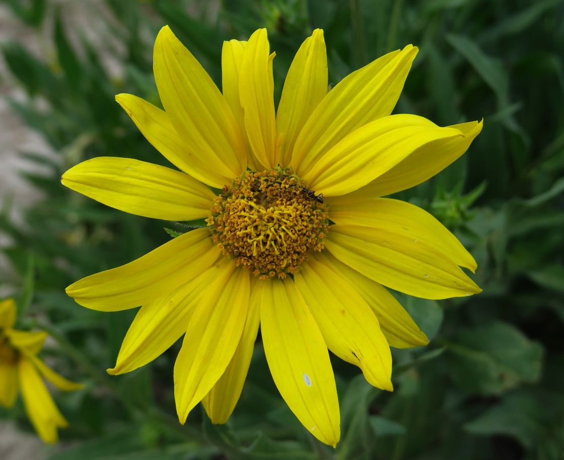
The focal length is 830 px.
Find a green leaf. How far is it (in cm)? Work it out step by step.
Location: (493, 359)
Edges: (449, 360), (541, 357)
Size in pixels = sqrt((541 - 449)^2 + (360 - 357)^2) = 92 px
Actual size ≈ 2.6 cm
Depth = focal length * actual size / size in pixels = 830 * 2.6 / 92 = 23.5 cm
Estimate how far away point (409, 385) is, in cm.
23.1
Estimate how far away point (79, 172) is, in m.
0.161
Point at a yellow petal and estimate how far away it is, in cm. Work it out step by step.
Location: (299, 359)
Edges: (272, 281), (329, 444)
Size in pixels = sqrt((329 - 272)^2 + (444 - 281)^2) = 173 px
Actual size ≈ 3.5 cm
Depth = focal length * actual size / size in pixels = 830 * 3.5 / 173 = 16.8 cm
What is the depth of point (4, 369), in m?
0.222
